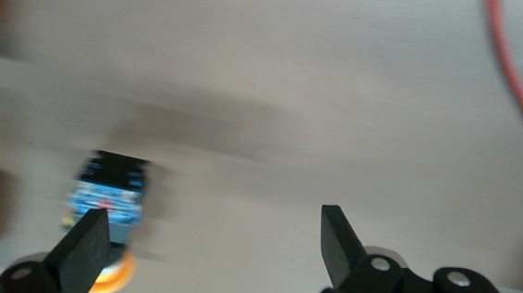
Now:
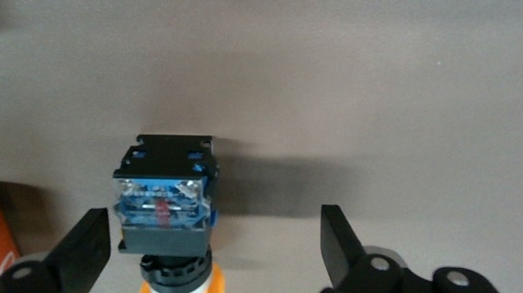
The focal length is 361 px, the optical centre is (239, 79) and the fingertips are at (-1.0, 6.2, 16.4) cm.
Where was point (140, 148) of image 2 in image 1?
[97, 161]
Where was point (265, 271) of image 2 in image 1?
[166, 264]
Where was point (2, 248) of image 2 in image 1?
out of view
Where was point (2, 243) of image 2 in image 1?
out of view
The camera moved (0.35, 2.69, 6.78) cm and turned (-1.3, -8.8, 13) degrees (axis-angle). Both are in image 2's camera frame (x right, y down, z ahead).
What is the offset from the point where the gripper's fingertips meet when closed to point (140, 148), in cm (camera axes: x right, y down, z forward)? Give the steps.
Same point in image 1: (97, 161)
Lens distortion: small
Without the rotation = (97, 161) rotated by (1.3, 8.8, -13) degrees = (178, 172)
Parallax in x = 178 - 140 = 38 px
Pixels from centre = 178 - 239 = -61 px
Depth = (focal length * move right - pixels from centre * move ahead) / parallax = (361 * 0.35 - (-61) * 6.78) / 38 = (126.35 - (-413.58)) / 38 = 539.93 / 38 = 14.2 cm
Right of the camera = (x - centre x) * depth / focal length = (140 - 239) * 14.2 / 361 = -3.9 cm
Down from the camera = (y - centre y) * depth / focal length = (148 - 79) * 14.2 / 361 = 2.7 cm
Offset = (right, down, depth) - fingertips = (-3.9, 2.7, 14.2) - (-1.0, 6.2, 16.4) = (-2.9, -3.5, -2.2) cm
Would closing now pinch that exact spot? no
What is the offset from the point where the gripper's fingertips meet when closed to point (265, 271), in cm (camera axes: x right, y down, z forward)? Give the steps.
Same point in image 1: (166, 264)
Lens distortion: small, but there's too little parallax to triangulate reliably
Depth ~ 18.4 cm
Right of the camera = (x - centre x) * depth / focal length = (265 - 239) * 18.4 / 361 = 1.3 cm
Down from the camera = (y - centre y) * depth / focal length = (271 - 79) * 18.4 / 361 = 9.8 cm
Offset = (right, down, depth) - fingertips = (1.3, 9.8, 18.4) - (-1.0, 6.2, 16.4) = (2.3, 3.6, 2.0) cm
Would closing now pinch that exact spot? no
